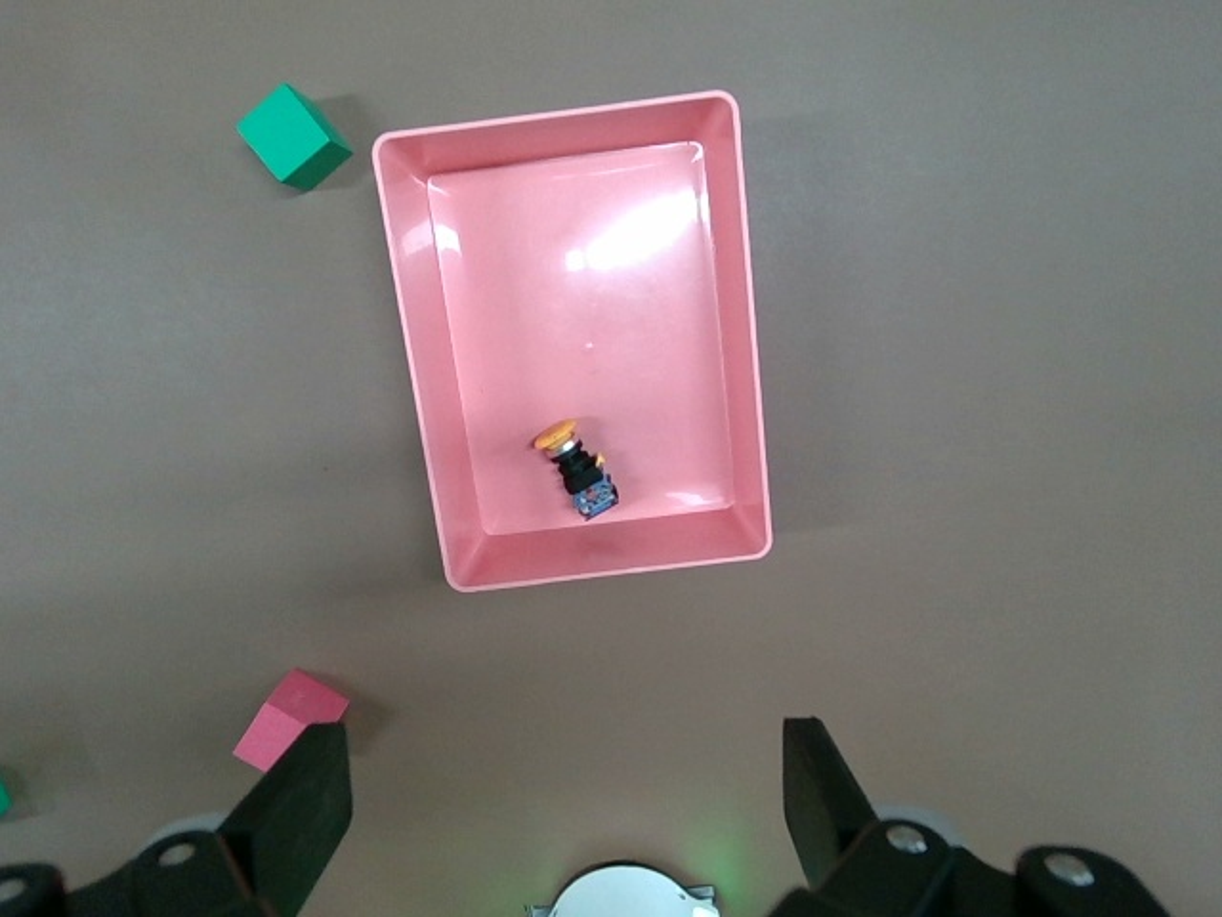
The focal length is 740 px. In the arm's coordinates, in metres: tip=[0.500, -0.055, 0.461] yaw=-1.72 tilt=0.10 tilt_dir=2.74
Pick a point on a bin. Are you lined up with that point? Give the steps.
Bin: at (554, 121)
Spot straight below the gripper: (610, 417)
Gap right in the image ≈ -0.034 m
Gap up in the image ≈ 0.212 m
Image right, in the arm's axes = (cos(yaw), sin(yaw)) = (cos(-1.72), sin(-1.72)) = (-0.149, -0.989)
Image up, in the arm's axes = (-sin(yaw), cos(yaw)) = (0.989, -0.149)
Move = gap right × image right + gap up × image up = -0.034 × (-0.149, -0.989) + 0.212 × (0.989, -0.149) = (0.215, 0.002) m
Target = tip + move = (0.500, -0.055) + (0.215, 0.002) = (0.715, -0.053) m
Length of the move = √(0.215² + 0.002²) = 0.215 m
Lined up (within 0.02 m)? 0.215 ≥ 0.02, so no
